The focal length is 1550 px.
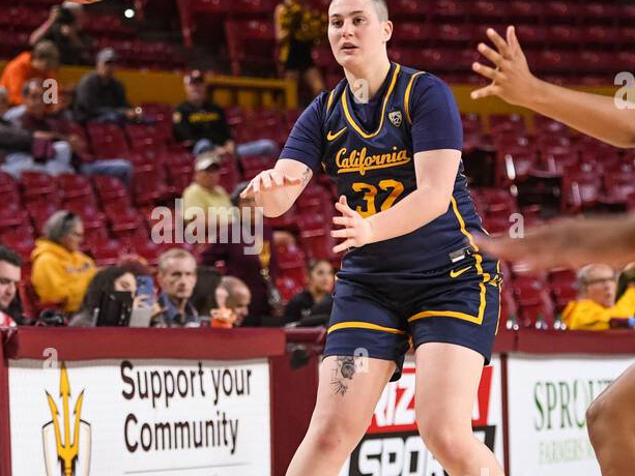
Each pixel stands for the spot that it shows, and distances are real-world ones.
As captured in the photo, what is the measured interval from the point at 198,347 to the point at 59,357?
3.29 ft

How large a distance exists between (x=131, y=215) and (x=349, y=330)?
7752mm

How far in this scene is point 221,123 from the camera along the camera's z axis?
1506 centimetres

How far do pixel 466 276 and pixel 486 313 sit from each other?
152 mm

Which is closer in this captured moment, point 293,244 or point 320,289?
point 320,289

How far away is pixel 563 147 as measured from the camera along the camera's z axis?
18692 mm

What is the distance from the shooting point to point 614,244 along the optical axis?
2.41 metres

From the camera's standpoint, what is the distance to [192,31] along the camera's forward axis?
20568 mm

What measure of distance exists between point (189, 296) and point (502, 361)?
92.4 inches

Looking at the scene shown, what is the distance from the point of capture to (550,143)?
19.0m

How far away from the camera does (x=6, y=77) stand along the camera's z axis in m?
14.1

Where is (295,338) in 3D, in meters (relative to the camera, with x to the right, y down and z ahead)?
(-0.13, 0.62, 9.48)

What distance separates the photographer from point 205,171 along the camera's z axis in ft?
39.2

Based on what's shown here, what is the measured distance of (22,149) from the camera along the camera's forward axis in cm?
1342

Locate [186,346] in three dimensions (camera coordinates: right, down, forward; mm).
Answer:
(-716, 594, 8459)

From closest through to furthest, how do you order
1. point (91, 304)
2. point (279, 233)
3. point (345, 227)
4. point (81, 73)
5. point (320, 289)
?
point (345, 227), point (91, 304), point (320, 289), point (279, 233), point (81, 73)

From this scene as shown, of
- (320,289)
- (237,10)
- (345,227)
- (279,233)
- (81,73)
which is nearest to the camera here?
(345,227)

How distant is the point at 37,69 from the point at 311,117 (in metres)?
8.29

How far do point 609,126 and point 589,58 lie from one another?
18478mm

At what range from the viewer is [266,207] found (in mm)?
5349

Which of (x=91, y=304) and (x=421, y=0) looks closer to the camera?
(x=91, y=304)

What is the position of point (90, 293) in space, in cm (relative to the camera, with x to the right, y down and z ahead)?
(-134, 33, 906)
